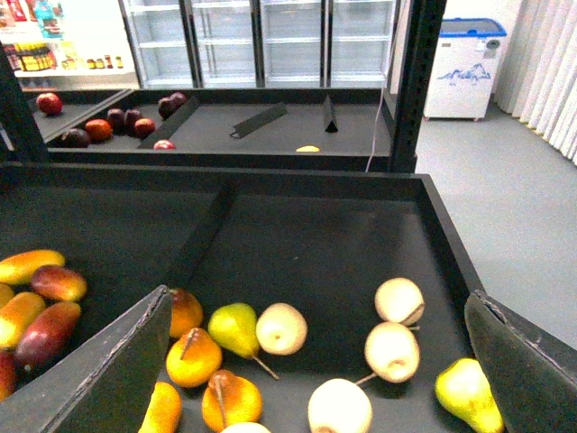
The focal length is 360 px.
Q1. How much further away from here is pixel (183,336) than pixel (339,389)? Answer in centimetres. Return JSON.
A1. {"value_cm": 6.8}

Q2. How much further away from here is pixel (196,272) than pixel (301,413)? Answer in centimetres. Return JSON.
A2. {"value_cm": 25.2}

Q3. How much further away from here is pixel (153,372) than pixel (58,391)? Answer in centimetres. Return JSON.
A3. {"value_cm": 2.6}

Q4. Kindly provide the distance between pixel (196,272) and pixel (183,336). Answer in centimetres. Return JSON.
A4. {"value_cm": 22.2}

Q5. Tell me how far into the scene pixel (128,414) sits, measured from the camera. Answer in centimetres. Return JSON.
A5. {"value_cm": 7.9}

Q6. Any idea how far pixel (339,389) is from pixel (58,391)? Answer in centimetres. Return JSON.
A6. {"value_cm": 43.5}

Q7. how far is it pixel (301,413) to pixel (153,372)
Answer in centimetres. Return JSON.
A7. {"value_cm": 44.2}

